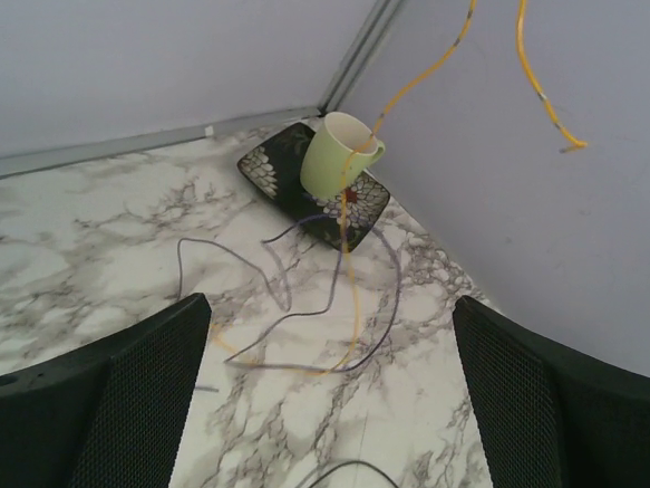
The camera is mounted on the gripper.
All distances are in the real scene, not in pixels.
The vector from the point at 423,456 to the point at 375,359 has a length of 11.7cm.
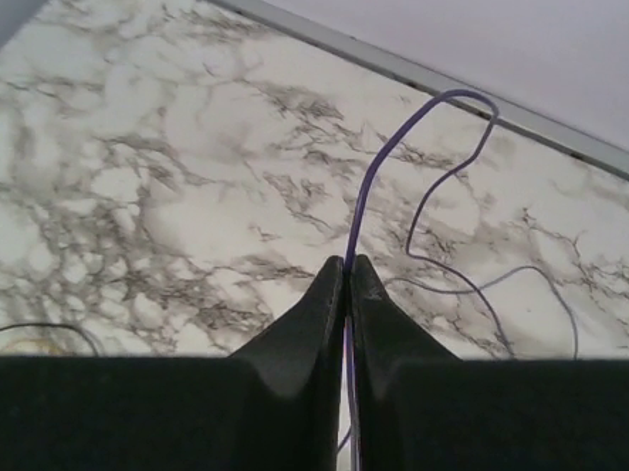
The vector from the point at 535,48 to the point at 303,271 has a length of 29.5cm.
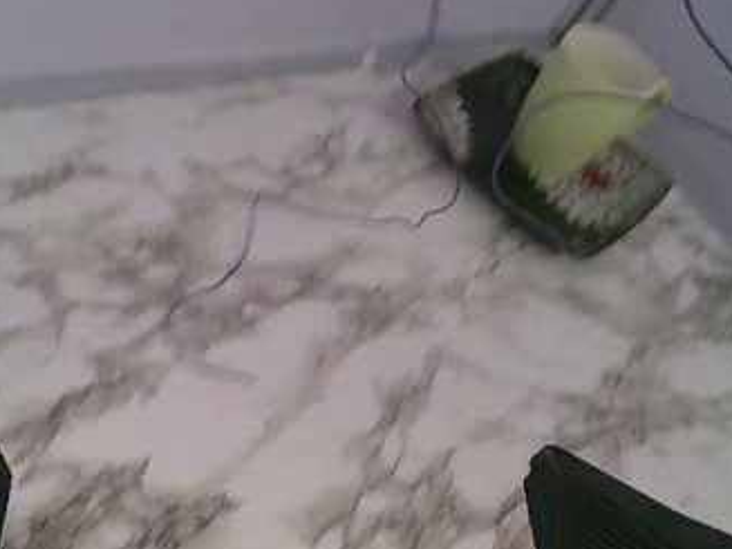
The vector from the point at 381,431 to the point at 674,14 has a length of 59.9cm.
